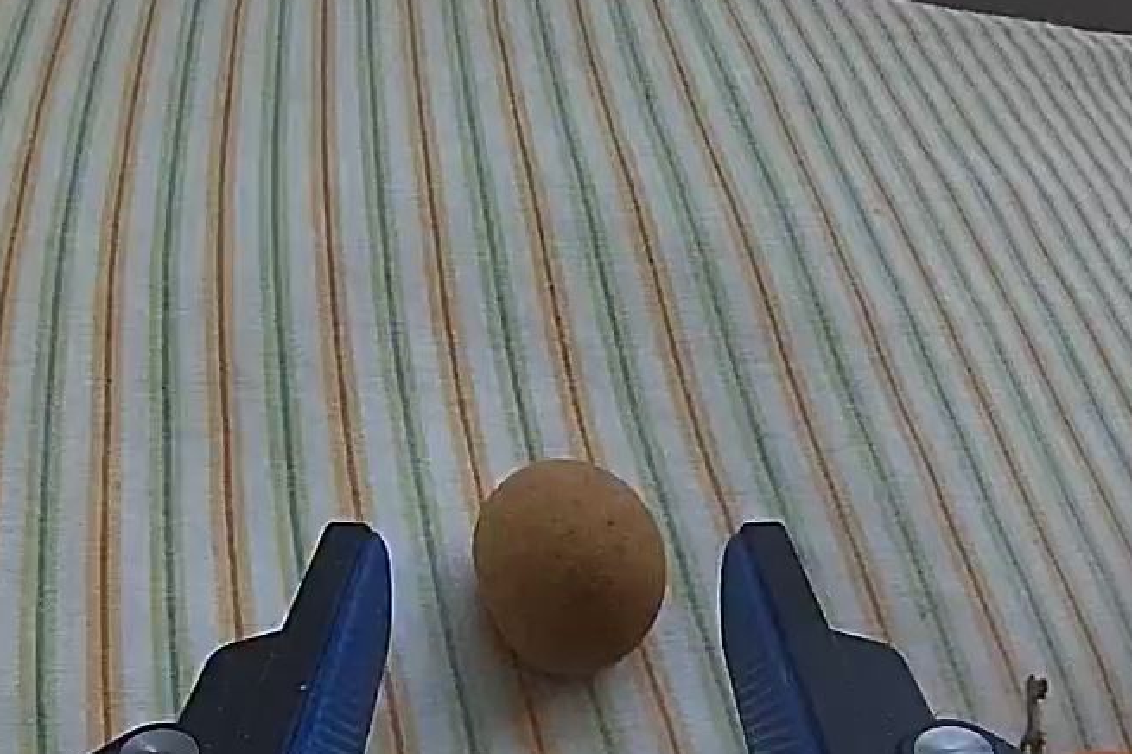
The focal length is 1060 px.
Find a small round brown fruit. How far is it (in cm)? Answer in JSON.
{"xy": [569, 562], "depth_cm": 12.5}
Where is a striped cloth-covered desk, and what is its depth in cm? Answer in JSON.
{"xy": [59, 256], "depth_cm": 15.7}
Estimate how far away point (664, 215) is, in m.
0.192
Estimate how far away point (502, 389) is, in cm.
16.1
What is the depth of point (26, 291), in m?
0.151
